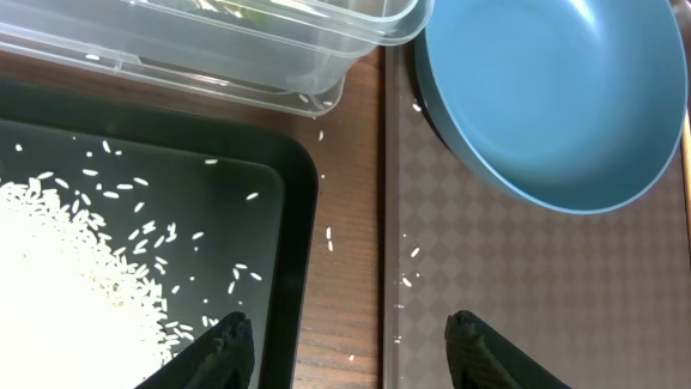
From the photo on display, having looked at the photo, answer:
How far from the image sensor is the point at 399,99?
0.253m

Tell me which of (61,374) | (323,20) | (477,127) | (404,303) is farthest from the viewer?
(477,127)

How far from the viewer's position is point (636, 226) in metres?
0.305

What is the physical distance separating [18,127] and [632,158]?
1.166 ft

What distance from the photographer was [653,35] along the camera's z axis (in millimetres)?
263

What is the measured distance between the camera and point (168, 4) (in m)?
0.139

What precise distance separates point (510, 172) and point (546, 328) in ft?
0.371

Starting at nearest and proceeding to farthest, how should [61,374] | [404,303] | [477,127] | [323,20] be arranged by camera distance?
[323,20] < [61,374] < [404,303] < [477,127]

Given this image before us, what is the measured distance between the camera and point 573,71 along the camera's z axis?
290 mm

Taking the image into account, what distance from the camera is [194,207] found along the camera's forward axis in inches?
8.23

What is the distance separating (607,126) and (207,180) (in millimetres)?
275

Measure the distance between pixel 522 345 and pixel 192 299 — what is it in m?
0.216

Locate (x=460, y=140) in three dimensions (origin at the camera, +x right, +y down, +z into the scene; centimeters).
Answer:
(6.5, -3.0, 21.8)

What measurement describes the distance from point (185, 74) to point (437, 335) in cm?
21.6

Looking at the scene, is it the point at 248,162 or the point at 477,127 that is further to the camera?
the point at 477,127

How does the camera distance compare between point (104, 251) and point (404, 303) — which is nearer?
point (104, 251)

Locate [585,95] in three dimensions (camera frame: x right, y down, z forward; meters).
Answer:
(0.179, -0.074, 0.289)

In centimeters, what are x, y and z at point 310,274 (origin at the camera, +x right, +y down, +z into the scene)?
(-2.0, 4.7, 22.7)

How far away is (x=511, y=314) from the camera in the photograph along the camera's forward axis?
26.3cm

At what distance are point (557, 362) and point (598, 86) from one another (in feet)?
0.666

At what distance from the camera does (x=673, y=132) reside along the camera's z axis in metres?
0.246

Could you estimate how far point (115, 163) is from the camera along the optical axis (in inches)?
7.85
